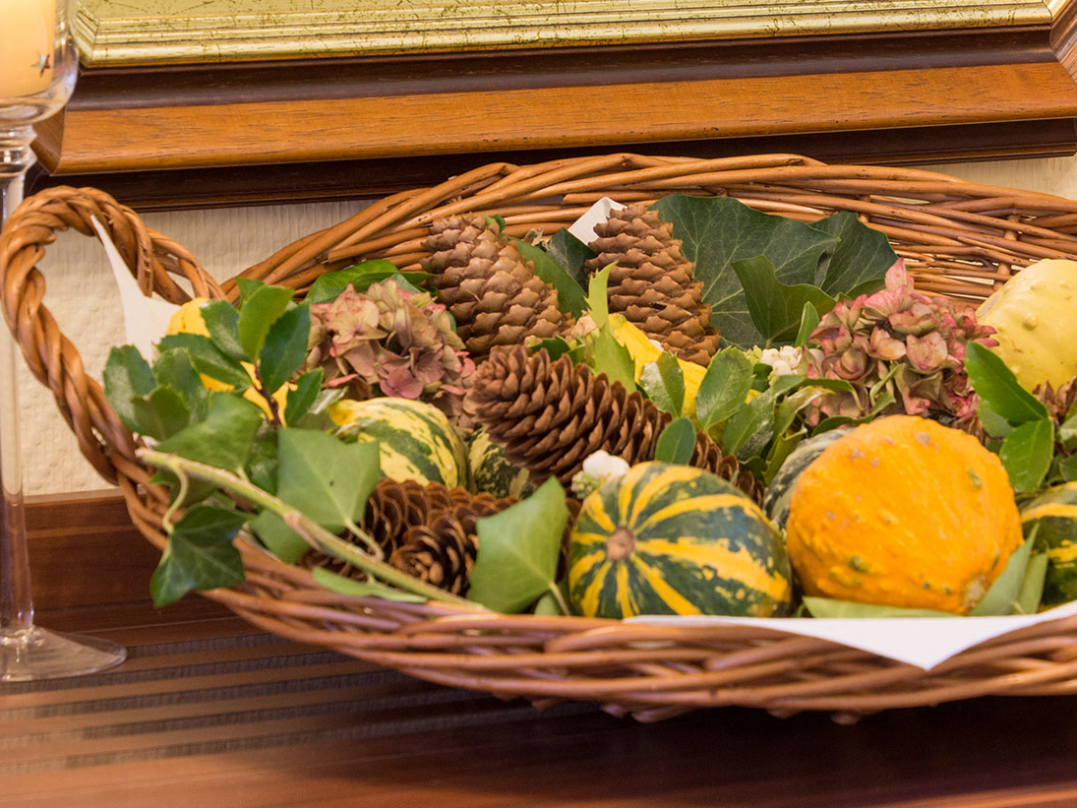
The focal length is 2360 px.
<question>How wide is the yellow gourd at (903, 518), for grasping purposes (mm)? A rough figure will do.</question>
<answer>77 mm</answer>
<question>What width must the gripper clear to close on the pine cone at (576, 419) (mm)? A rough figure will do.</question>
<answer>41 mm</answer>
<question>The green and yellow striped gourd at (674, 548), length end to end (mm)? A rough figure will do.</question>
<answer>74 mm</answer>
